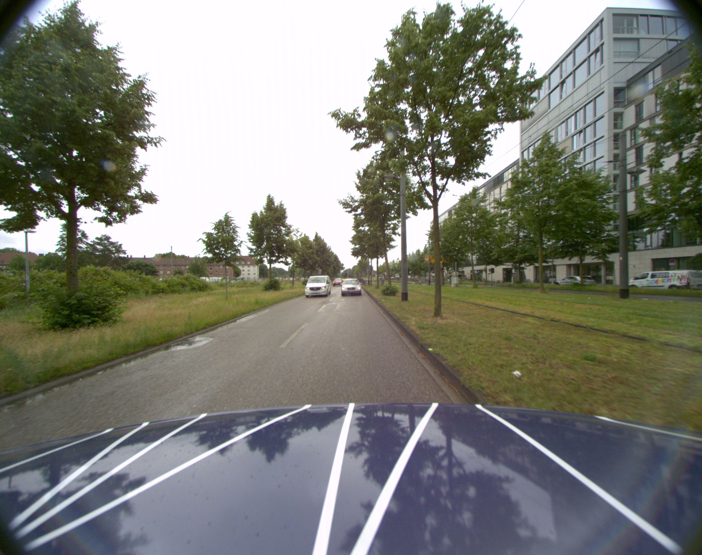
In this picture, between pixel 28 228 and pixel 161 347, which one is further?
pixel 28 228

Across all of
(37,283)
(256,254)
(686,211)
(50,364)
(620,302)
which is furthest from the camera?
(256,254)

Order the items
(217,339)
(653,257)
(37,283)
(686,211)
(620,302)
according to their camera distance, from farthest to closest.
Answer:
(653,257) → (686,211) → (37,283) → (620,302) → (217,339)

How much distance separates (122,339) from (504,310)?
43.0 feet

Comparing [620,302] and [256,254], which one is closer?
[620,302]

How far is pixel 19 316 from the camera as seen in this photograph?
32.5ft

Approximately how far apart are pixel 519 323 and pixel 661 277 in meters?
26.6

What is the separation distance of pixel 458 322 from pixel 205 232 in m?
16.9

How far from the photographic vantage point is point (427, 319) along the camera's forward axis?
890cm

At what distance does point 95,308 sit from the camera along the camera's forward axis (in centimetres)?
830

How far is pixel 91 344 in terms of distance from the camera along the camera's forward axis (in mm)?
6091

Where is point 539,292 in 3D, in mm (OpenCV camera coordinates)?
(13925, 915, 18300)

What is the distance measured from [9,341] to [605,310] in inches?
786

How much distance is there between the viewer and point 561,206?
15746mm

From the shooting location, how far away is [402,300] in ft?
51.6

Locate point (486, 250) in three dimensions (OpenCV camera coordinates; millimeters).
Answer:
(25383, -5688, 46710)

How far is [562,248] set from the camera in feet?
95.3

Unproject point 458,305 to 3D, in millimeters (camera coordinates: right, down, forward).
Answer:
(5584, 1303, 12905)

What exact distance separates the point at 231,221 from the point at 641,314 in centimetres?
2227

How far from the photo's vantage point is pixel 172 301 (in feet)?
51.6

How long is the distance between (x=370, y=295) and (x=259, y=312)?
994 cm

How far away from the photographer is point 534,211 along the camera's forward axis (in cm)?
1655
